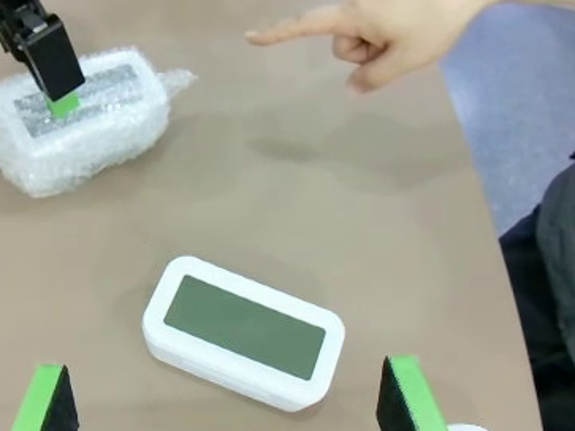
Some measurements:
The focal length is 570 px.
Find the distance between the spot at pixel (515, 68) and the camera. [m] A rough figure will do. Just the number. 2.08
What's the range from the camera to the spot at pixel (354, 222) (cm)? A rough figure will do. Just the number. 50
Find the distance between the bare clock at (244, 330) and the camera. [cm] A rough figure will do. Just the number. 39
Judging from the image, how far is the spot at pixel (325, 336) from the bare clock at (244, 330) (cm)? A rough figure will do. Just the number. 6
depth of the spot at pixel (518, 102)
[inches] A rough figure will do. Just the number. 78
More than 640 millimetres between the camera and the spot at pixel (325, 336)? No.
